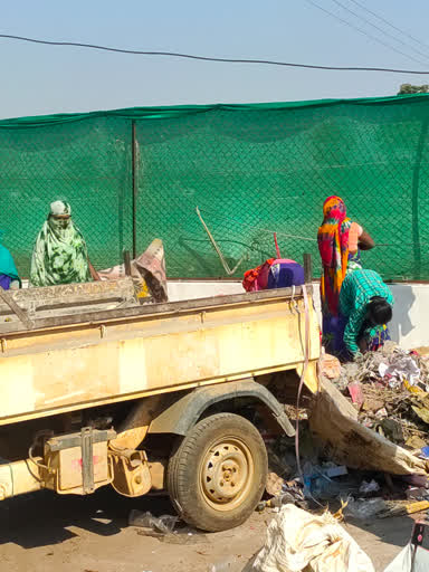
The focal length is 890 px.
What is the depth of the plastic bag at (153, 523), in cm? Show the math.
Edge pixels: (128, 518), (176, 526)
Physical span ~ 28.7 cm
Span in the image = sqrt((176 - 128)**2 + (526 - 518)**2) = 49 px
Depth = focal length * physical span / span in the image = 890 * 28.7 / 49 = 521.3 cm
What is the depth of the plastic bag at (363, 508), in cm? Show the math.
Edge pixels: (344, 509), (387, 508)
Physical span ~ 25.8 cm
Span in the image = sqrt((387 - 344)**2 + (509 - 508)**2) = 43 px
Depth = focal length * physical span / span in the image = 890 * 25.8 / 43 = 534.0 cm
